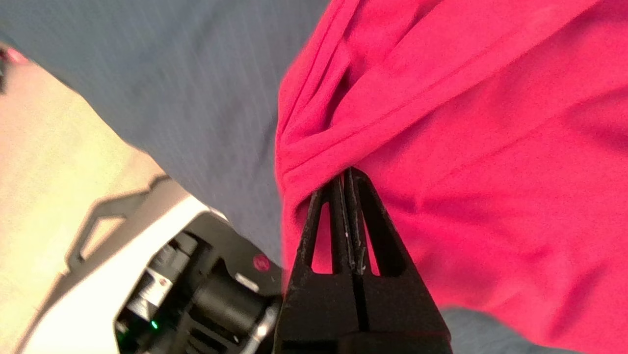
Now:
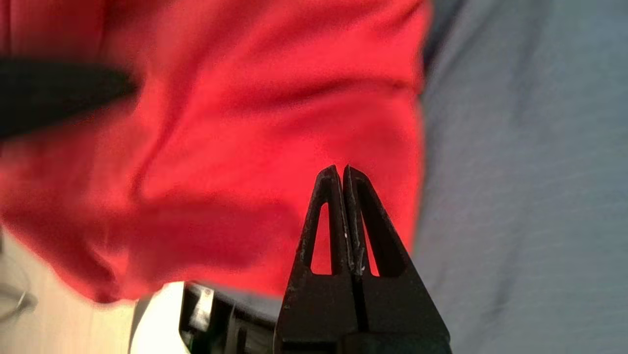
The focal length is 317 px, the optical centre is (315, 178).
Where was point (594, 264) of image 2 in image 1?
out of view
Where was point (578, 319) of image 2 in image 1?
out of view
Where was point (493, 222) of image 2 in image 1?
out of view
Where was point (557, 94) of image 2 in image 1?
out of view
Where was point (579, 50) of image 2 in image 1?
out of view
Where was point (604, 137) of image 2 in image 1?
out of view
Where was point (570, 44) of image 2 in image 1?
out of view
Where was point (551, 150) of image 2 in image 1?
out of view
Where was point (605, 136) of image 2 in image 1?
out of view
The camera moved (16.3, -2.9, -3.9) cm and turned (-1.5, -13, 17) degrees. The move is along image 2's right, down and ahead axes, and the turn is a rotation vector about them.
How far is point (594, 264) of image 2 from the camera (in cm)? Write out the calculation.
In image 1: out of view, so can't triangulate
Depth by eye ≈ 14.0 cm
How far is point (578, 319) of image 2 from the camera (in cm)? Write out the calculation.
In image 1: out of view, so can't triangulate
Depth by eye ≈ 14.8 cm
